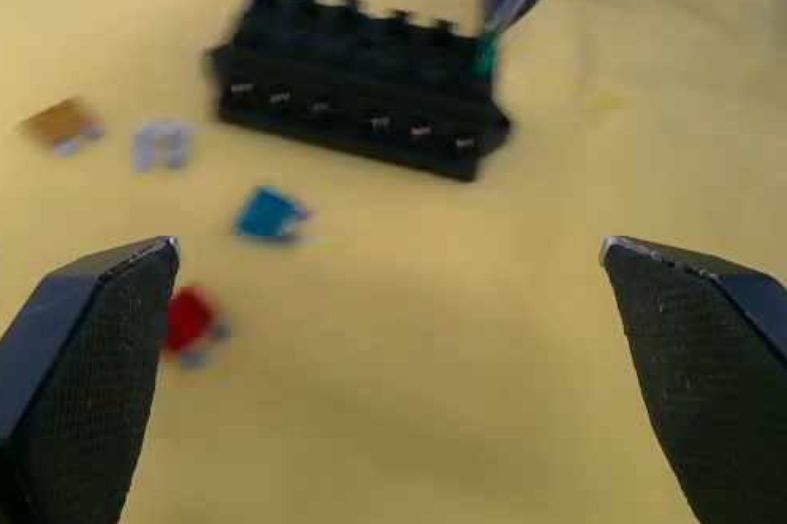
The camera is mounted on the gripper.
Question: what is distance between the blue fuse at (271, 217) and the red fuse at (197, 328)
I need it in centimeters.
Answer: It comes to 4.3 cm.

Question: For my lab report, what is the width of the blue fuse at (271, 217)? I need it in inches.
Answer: 0.7 in

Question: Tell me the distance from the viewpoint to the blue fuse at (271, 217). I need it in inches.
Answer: Somewhere near 7.5 in.

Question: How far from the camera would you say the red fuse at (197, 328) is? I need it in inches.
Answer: It's about 6.4 in away.

